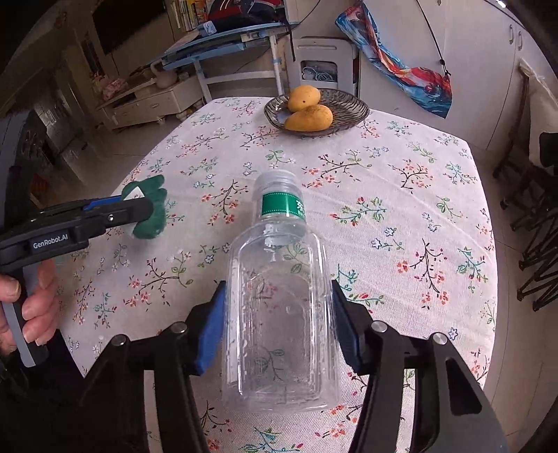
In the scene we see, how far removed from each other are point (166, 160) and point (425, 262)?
13.65 inches

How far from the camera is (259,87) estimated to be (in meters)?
1.226

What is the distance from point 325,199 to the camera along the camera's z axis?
197 mm

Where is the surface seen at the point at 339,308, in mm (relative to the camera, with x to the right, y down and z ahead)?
(28, 34, 92)

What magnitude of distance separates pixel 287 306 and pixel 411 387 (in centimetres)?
11.2

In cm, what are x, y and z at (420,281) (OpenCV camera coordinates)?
(11.1, 3.7, 13.9)

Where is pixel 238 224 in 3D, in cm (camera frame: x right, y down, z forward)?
(-3.7, -0.9, 19.6)

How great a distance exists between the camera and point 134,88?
1.150 meters

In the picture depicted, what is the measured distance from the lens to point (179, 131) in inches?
12.73

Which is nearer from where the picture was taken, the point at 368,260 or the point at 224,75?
the point at 368,260

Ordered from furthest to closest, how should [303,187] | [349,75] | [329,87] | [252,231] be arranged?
[329,87]
[349,75]
[303,187]
[252,231]

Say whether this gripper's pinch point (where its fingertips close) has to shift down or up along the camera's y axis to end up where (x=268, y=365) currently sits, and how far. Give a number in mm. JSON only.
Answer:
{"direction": "down", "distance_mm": 23}

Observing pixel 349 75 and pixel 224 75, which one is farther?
pixel 224 75

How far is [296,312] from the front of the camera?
9.7cm

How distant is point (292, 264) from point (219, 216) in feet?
0.399

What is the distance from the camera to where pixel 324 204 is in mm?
194

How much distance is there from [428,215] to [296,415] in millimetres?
202

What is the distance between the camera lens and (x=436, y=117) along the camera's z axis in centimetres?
74.2

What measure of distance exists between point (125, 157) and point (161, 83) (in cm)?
62.0

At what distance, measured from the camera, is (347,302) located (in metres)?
0.092

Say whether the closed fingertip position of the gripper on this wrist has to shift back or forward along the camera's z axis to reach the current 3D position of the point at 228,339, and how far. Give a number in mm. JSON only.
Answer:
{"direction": "back", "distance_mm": 39}

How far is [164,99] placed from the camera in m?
1.143

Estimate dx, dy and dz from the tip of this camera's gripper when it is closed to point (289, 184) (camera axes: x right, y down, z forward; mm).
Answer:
(6, -72, 21)

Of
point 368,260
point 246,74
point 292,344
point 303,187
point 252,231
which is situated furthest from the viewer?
point 246,74

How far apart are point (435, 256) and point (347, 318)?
12.4 cm

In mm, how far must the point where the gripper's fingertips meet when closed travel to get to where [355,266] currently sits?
65

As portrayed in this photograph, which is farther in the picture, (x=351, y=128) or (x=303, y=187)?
(x=351, y=128)
